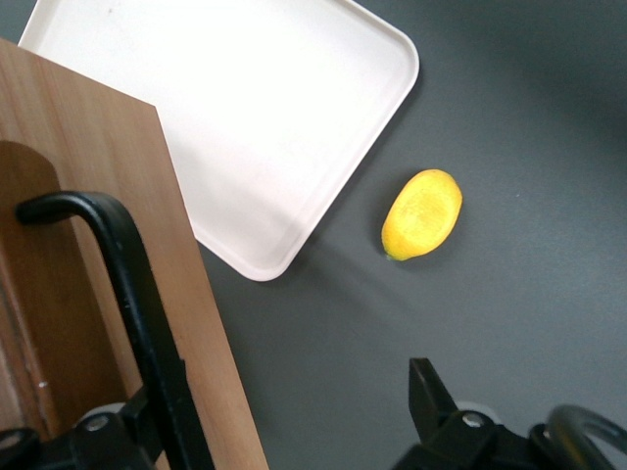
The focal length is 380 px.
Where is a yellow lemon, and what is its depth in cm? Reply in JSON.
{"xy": [423, 214], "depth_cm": 32.0}
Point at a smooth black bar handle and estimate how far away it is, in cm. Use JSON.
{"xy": [108, 217], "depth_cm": 11.0}
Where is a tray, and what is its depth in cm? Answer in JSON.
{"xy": [272, 93], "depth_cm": 36.9}
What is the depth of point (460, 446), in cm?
8.4
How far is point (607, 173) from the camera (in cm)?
32.2
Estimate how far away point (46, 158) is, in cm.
14.2
